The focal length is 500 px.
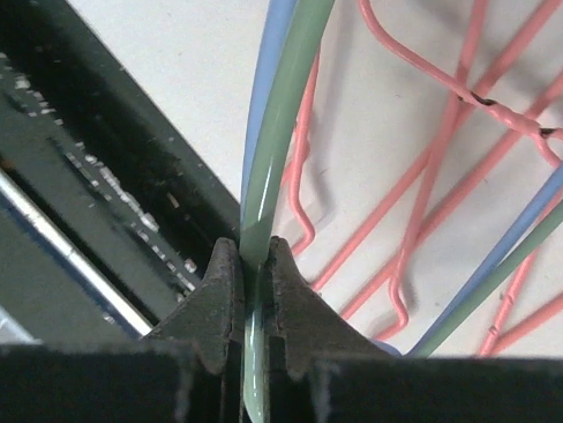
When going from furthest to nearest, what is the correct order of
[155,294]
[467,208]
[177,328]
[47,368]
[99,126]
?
1. [155,294]
2. [99,126]
3. [467,208]
4. [177,328]
5. [47,368]

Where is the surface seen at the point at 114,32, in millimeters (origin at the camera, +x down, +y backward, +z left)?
(-72, -194, 67)

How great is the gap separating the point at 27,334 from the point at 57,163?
11.7 cm

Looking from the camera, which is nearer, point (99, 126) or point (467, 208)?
point (467, 208)

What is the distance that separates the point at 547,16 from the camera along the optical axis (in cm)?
16.6

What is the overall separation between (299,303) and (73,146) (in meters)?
0.167

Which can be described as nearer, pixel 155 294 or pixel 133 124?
pixel 133 124

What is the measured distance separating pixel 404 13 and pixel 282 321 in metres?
0.131

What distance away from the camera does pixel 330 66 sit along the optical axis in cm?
18.6

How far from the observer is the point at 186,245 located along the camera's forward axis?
24.1 centimetres

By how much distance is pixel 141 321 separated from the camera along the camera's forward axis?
263mm

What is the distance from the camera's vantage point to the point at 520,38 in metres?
0.170

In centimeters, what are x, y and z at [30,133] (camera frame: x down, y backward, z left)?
(-3.6, -22.2, 11.6)

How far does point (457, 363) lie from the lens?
0.034 metres

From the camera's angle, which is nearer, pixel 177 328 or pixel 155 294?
pixel 177 328

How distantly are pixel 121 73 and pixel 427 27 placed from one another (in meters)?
0.134

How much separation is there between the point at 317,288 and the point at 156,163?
0.097 metres

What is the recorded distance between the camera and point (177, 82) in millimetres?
200

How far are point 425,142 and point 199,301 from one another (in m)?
0.130

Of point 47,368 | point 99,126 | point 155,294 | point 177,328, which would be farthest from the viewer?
point 155,294

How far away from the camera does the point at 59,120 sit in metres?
0.216

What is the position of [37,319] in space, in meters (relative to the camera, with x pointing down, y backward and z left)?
(0.061, -0.276, 0.138)

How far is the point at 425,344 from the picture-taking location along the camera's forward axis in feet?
0.788
